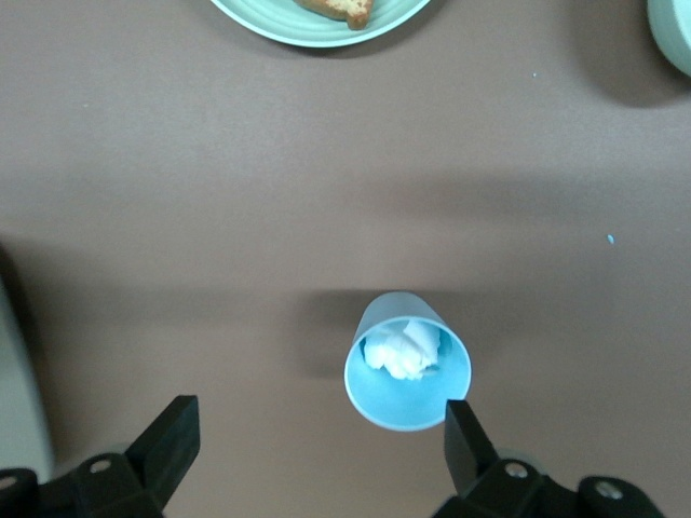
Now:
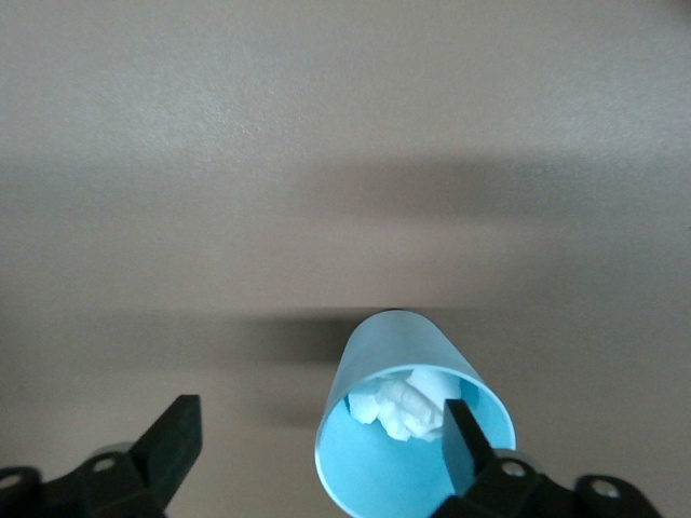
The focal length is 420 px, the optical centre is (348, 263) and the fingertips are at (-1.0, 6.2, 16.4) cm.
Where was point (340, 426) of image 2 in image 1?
[359, 371]
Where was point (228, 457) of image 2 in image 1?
[272, 400]
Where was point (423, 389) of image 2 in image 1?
[415, 338]
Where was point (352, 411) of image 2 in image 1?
[366, 359]
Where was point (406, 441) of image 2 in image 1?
[404, 380]
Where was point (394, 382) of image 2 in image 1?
[395, 336]
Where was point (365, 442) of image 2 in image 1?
[376, 380]
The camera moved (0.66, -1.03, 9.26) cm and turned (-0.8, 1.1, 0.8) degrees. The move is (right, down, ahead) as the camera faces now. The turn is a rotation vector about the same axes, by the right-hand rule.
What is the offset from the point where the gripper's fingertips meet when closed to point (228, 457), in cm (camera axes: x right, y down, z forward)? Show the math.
Same point in image 1: (272, 400)
Lens distortion: small
Without the rotation = (272, 400) rotated by (0.8, -1.1, -0.8) degrees = (266, 395)
Shift in y = 395 - 457 = -62 px
Pixels from centre = 395 - 263 = 132 px
Depth = (focal length × move down - pixels from centre × move ahead) / shift = (420 × (-1.03) - 132 × 9.26) / (-62) = (-432.6 - 1222.32) / (-62) = -1654.92 / (-62) = 26.7 cm
Right of the camera ≈ -7.7 cm
Down from the camera ≈ 12.4 cm
Offset = (right, down, depth) - fingertips = (-7.7, 12.4, 26.7) - (-1.0, 6.2, 16.4) = (-6.7, 6.2, 10.3) cm
Between the fingers? no
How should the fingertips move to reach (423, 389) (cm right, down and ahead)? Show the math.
Same point in image 1: (415, 338)
Lens distortion: small
Without the rotation = (415, 338) rotated by (0.8, -1.1, -0.8) degrees = (408, 331)
Shift in y = 331 - 389 = -58 px
Pixels from centre = 331 - 263 = 68 px
Depth = (focal length × move down - pixels from centre × move ahead) / shift = (420 × (-1.03) - 68 × 9.26) / (-58) = (-432.6 - 629.68) / (-58) = -1062.28 / (-58) = 18.3 cm
Right of the camera = (x - centre x) × depth / focal length = (423 - 348) × 18.3 / 420 = 3.3 cm
Down from the camera = (y - centre y) × depth / focal length = (389 - 263) × 18.3 / 420 = 5.5 cm
Offset = (right, down, depth) - fingertips = (3.3, 5.5, 18.3) - (-1.0, 6.2, 16.4) = (4.3, -0.7, 1.9) cm
Between the fingers? no
